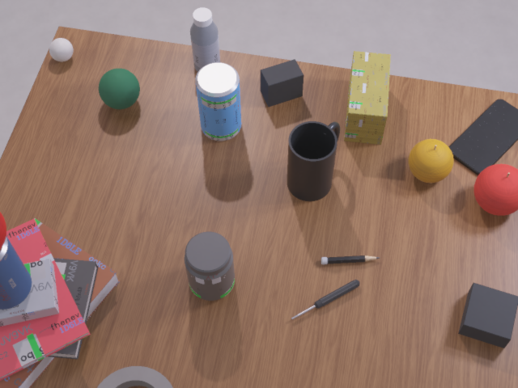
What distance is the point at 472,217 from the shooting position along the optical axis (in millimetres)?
1188

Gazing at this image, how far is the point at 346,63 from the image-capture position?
2380 millimetres

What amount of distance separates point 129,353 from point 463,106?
26.24 inches

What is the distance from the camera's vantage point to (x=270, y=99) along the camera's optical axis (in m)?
1.280

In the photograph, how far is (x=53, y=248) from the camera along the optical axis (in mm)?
1132

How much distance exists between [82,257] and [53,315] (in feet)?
0.348

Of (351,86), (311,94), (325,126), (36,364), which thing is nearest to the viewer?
(36,364)

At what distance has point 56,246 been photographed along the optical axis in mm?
1134

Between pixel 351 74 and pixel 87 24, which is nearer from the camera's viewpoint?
pixel 351 74

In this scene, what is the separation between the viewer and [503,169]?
3.769 ft

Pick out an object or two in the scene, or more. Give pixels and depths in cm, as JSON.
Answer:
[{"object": "pencil", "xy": [347, 259], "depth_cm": 114.1}, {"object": "mug", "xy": [312, 172], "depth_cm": 113.3}]

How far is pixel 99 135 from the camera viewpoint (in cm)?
127.1

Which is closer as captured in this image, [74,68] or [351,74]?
[351,74]

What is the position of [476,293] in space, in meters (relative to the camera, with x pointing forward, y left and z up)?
(1.086, -0.301, -0.137)

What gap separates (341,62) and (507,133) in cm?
117.5

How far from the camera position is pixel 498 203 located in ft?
3.740

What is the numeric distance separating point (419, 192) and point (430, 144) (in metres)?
0.079

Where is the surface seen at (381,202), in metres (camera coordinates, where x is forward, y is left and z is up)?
(1.202, -0.188, -0.013)
